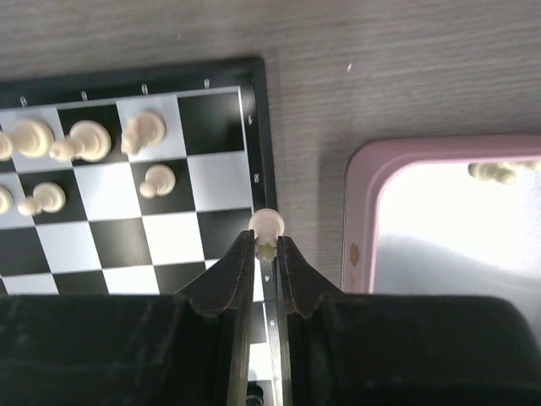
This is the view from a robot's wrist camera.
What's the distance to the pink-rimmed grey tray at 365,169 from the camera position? 0.17 meters.
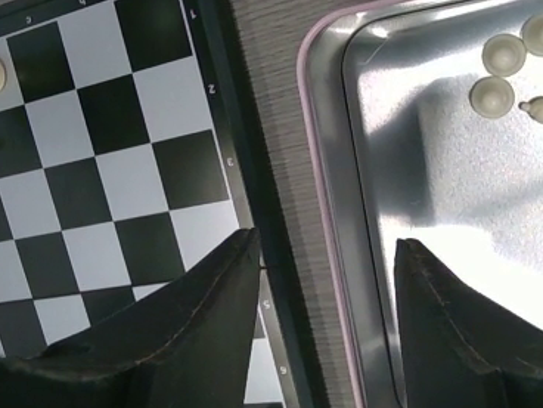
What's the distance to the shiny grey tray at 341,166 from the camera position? 0.23 meters.
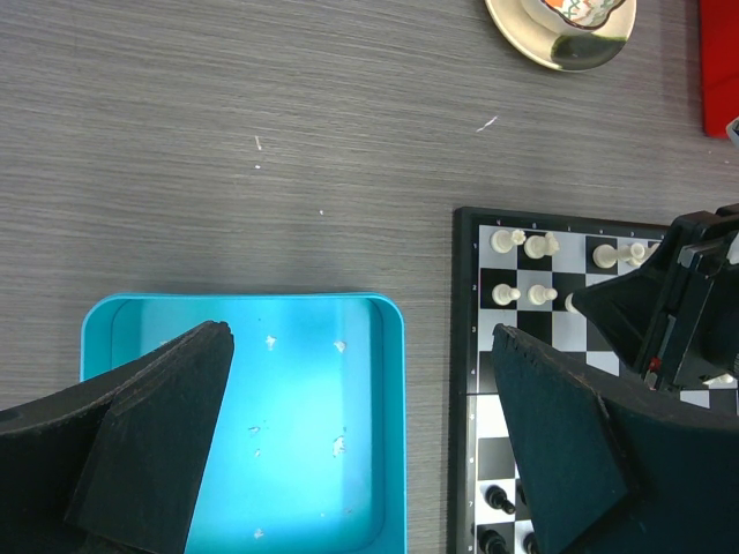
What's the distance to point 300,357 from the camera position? 0.32 meters.
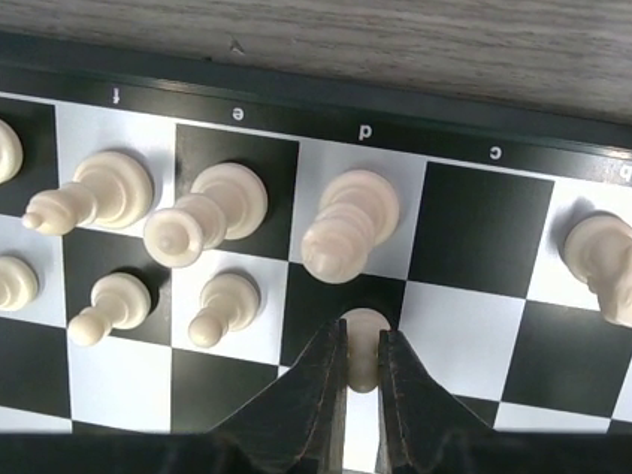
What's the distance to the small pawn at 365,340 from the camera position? 0.14 meters.
